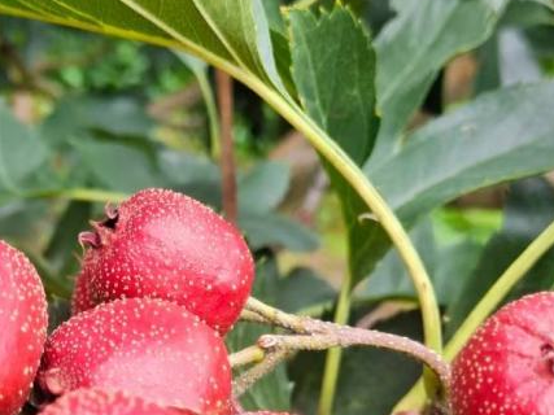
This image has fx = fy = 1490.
1. How far into the scene is the green stem @ column 363, row 193, counting from the camera in centimetres? A rough figure will do. Use a full sentence.
The camera sees the green stem @ column 363, row 193 at a depth of 17 centimeters.
2. What would a ruler say the green stem @ column 363, row 193 is, lengthwise in centimetres? A rough figure will do. Use a full sentence.
At full length, the green stem @ column 363, row 193 measures close to 4 centimeters.
